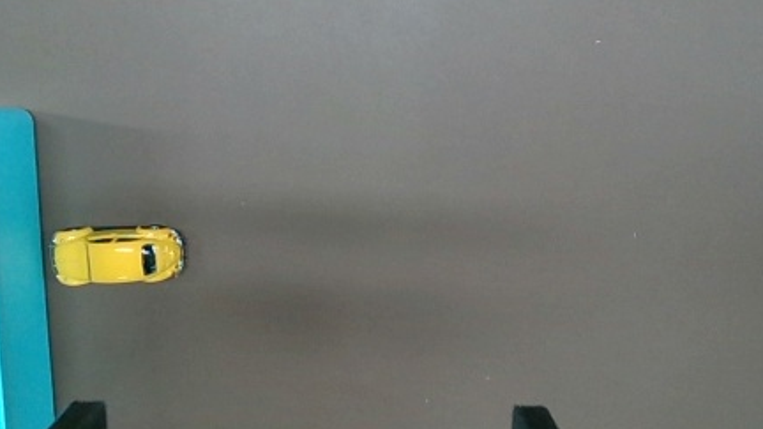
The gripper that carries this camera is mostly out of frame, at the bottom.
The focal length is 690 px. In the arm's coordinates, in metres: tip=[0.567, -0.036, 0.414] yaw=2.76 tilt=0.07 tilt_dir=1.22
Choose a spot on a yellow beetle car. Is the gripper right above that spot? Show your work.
Yellow beetle car: at (92, 255)
Where the gripper would land: (342, 155)
Gap right in the picture ≈ -0.205 m
Gap up in the picture ≈ -0.072 m
Picture right, in the arm's axes = (cos(yaw), sin(yaw)) = (cos(2.76), sin(2.76)) = (-0.928, 0.372)
Picture up, in the arm's axes = (-sin(yaw), cos(yaw)) = (-0.372, -0.928)
Move = gap right * picture right + gap up * picture up = -0.205 * (-0.928, 0.372) + (-0.072) * (-0.372, -0.928) = (0.217, -0.009) m
New position = tip + move = (0.567, -0.036) + (0.217, -0.009) = (0.784, -0.045) m
Distance to move = sqrt(0.217^2 + (-0.009)^2) = 0.217 m
Lined up (within 0.02 m)? 0.217 >= 0.02, so no
